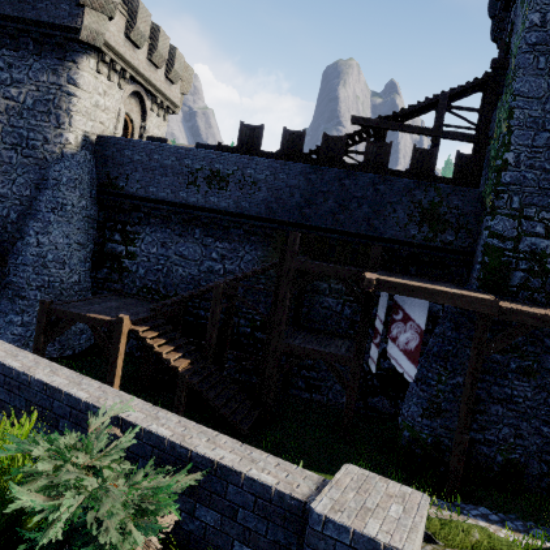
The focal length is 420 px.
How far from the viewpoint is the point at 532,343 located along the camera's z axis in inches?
528

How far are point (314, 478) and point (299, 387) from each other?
14.7m

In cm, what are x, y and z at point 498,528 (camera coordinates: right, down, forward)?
(606, 681, 1091)

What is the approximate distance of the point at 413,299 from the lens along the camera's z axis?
12675 millimetres

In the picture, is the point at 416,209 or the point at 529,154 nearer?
the point at 529,154

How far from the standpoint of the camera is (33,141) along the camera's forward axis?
63.4 feet

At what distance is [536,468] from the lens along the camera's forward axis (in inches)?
509

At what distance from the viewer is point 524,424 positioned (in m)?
13.2

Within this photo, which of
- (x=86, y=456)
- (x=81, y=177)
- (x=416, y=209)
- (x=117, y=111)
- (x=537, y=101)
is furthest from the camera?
(x=117, y=111)

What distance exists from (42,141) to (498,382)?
68.0 ft

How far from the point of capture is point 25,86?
1912cm

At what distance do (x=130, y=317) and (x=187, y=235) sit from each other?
5.58m

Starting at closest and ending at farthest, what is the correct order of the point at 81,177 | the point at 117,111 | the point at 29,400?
the point at 29,400 → the point at 81,177 → the point at 117,111

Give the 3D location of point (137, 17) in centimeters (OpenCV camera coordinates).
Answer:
(-632, -1216, 2001)

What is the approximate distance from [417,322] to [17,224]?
17.4 meters

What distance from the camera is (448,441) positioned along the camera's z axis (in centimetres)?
1360

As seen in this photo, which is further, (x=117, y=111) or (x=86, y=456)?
(x=117, y=111)

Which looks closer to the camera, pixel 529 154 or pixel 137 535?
pixel 137 535

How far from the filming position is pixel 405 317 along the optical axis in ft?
41.9

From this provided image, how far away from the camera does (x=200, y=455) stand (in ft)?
16.7

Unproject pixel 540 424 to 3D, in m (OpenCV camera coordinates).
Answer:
(8.80, 4.93, 13.01)

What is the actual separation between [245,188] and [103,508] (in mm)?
16252

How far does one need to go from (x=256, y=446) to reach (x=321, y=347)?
4059 millimetres
